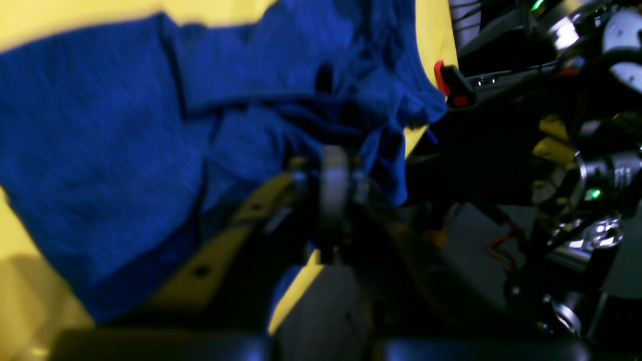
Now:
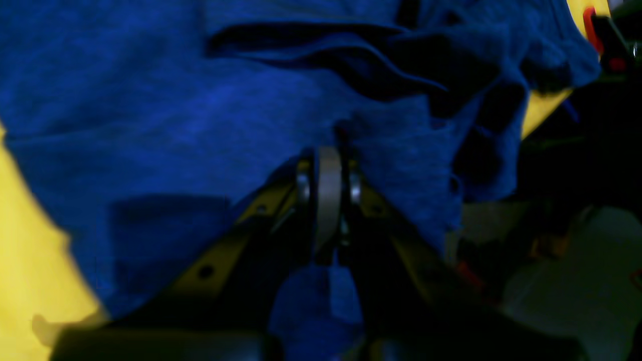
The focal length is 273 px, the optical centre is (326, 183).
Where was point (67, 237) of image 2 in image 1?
[70, 286]
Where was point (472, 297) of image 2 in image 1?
on the gripper
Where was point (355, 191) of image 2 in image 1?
on the gripper
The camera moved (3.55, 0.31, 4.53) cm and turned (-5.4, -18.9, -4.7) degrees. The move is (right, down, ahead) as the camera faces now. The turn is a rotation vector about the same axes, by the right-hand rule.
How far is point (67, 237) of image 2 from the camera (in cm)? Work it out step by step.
Same point in image 1: (70, 286)
Lens distortion: small
Corrected for the turn = (70, 286) rotated by (5.4, 18.9, 4.7) degrees = (202, 227)
Disparity in x = 202 - 67 = 135 px
Pixels from centre = 202 - 326 = -124 px
Depth = (focal length * move right - pixels from centre * move ahead) / disparity = (273 * 3.55 - (-124) * 4.53) / 135 = (969.15 - (-561.72)) / 135 = 1530.87 / 135 = 11.3 cm
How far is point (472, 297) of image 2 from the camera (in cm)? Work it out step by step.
Same point in image 1: it moves with the camera, so can't triangulate
Estimated depth ≈ 5.8 cm
